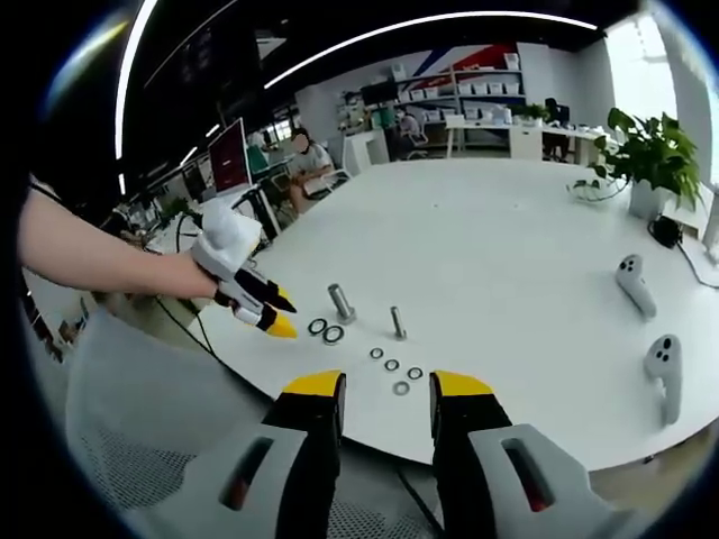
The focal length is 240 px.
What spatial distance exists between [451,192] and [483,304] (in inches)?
19.04

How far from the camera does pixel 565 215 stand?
1.525ft

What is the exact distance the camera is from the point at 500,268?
1.253 feet

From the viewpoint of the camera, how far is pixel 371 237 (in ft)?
1.896

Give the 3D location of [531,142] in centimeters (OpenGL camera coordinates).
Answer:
(198.7, 164.9, -222.6)

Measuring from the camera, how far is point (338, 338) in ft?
1.144

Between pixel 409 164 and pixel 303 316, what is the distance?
0.987m

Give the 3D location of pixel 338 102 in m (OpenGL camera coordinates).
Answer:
(-0.872, 3.906, -4.466)

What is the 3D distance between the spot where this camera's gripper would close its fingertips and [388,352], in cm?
19.0

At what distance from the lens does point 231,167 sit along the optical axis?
2.364ft

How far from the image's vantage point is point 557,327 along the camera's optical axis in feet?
0.843

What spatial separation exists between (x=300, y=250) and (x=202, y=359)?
0.376 m

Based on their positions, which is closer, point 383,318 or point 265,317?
point 265,317

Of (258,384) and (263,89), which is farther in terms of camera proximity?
(263,89)

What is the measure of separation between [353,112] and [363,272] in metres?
5.421

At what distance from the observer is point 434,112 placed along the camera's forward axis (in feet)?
14.768

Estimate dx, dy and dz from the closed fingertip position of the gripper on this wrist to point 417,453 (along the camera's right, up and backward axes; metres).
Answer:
(0.031, -0.134, -0.064)

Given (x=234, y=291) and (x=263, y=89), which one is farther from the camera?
(x=263, y=89)

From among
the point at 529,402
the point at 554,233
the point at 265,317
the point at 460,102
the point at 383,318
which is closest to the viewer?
the point at 529,402

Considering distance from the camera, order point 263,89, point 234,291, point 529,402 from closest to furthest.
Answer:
point 529,402
point 234,291
point 263,89

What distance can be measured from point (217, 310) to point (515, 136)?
11.009 ft

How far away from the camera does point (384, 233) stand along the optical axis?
578 mm

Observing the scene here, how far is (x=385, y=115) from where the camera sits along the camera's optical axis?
4.149m

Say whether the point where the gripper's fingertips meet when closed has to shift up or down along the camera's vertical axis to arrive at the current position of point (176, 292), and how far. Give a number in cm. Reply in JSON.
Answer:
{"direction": "up", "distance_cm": 3.0}

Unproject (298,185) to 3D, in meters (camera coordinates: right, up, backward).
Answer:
(-0.959, 1.049, -2.686)

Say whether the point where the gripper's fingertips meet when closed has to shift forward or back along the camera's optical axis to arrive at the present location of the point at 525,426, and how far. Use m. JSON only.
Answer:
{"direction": "back", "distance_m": 0.072}

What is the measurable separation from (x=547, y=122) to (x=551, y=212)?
3.572 meters
